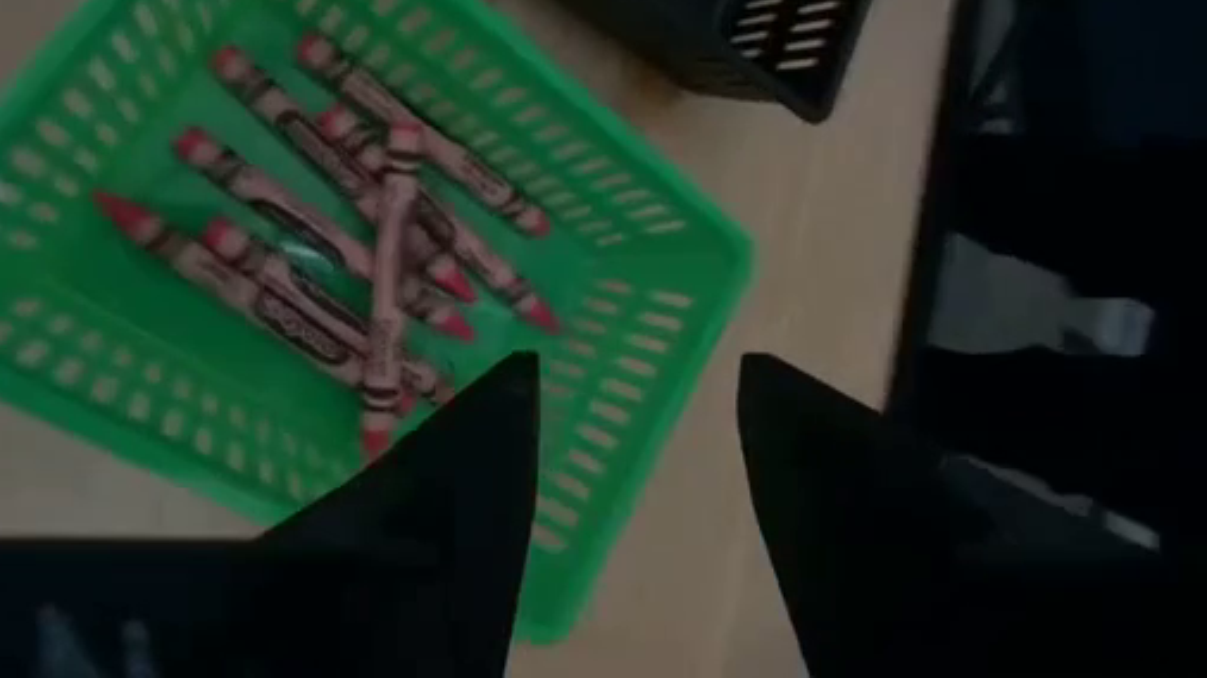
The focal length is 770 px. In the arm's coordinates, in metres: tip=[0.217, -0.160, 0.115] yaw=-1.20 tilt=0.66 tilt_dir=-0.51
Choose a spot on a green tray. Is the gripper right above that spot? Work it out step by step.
Green tray: pixel (5, 289)
Spot straight below the gripper: (400, 348)
Gap right in the image ≈ -0.085 m
Gap up in the image ≈ 0.015 m
Image right, in the arm's axes = (cos(yaw), sin(yaw)) = (cos(-1.20), sin(-1.20)) = (0.362, -0.932)
Image up, in the arm's axes = (-sin(yaw), cos(yaw)) = (0.932, 0.362)
Move = gap right × image right + gap up × image up = -0.085 × (0.362, -0.932) + 0.015 × (0.932, 0.362) = (-0.017, 0.085) m
Goal = tip + move = (0.217, -0.160) + (-0.017, 0.085) = (0.200, -0.075) m
Distance to move = √((-0.017)² + 0.085²) = 0.087 m
Lined up (within 0.02 m)? 0.087 ≥ 0.02, so no
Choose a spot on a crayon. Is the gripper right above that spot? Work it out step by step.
Crayon: pixel (327, 63)
Spot straight below the gripper: (400, 348)
Gap right in the image ≈ -0.019 m
Gap up in the image ≈ 0.074 m
Image right, in the arm's axes = (cos(yaw), sin(yaw)) = (cos(-1.20), sin(-1.20)) = (0.362, -0.932)
Image up, in the arm's axes = (-sin(yaw), cos(yaw)) = (0.932, 0.362)
Move = gap right × image right + gap up × image up = -0.019 × (0.362, -0.932) + 0.074 × (0.932, 0.362) = (0.062, 0.044) m
Goal = tip + move = (0.217, -0.160) + (0.062, 0.044) = (0.279, -0.116) m
Distance to move = √(0.062² + 0.044²) = 0.076 m
Lined up (within 0.02 m)? 0.076 ≥ 0.02, so no
